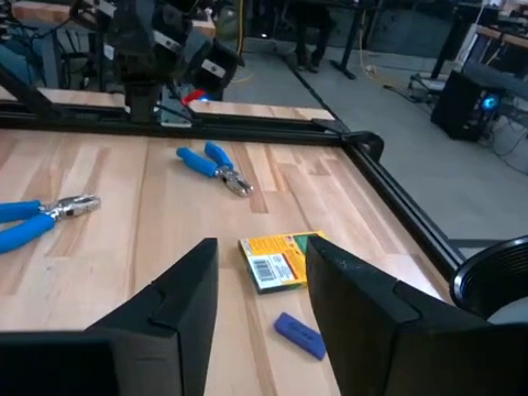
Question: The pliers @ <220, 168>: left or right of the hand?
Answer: Left

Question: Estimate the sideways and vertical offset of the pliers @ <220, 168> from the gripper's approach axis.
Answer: Left: 32 mm, then down: 94 mm

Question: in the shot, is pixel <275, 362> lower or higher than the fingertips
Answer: Lower

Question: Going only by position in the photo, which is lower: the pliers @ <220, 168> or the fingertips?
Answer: The fingertips

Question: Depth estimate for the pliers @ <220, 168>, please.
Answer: 529 mm

